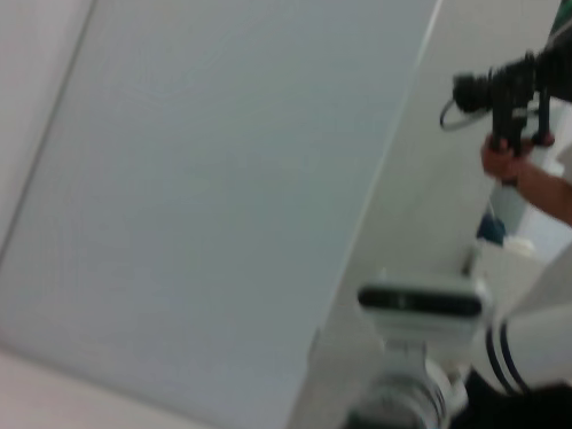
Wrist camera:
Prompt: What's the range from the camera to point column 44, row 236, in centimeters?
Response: about 86.0 cm

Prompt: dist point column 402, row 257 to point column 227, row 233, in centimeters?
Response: about 107.0 cm

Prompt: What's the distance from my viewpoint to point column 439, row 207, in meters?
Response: about 1.846 m

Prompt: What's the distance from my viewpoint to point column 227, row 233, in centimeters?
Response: about 85.1 cm

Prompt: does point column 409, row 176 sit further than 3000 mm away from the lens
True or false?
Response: false

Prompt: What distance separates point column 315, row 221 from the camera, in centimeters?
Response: about 84.7 cm

